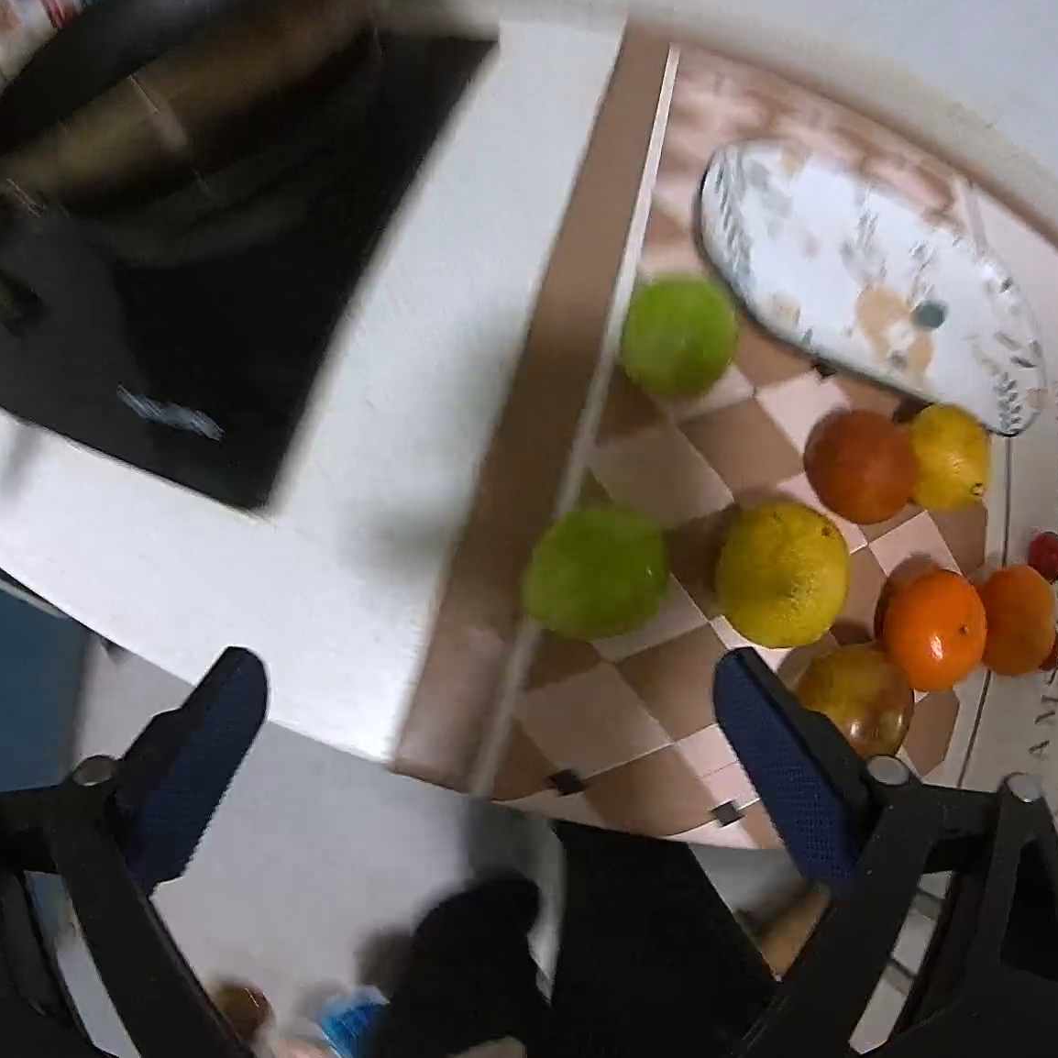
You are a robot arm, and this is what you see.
If the arm on the image's left takes whichever of the two is further left, which does it take, the orange at (933, 633) or the smooth green fruit at (598, 576)?
Answer: The smooth green fruit
Someone named the side of the orange at (933, 633) that the smooth green fruit at (598, 576) is on and got it wrong. Which side did they name, right or left?
Answer: Right
